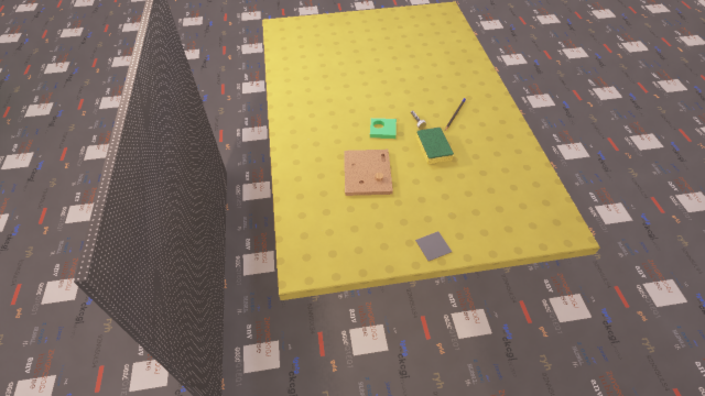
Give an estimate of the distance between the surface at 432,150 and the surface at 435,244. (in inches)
10.1
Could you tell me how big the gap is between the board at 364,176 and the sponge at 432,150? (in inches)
3.2
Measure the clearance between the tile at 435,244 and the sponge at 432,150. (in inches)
7.7
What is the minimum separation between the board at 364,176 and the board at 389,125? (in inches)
1.9
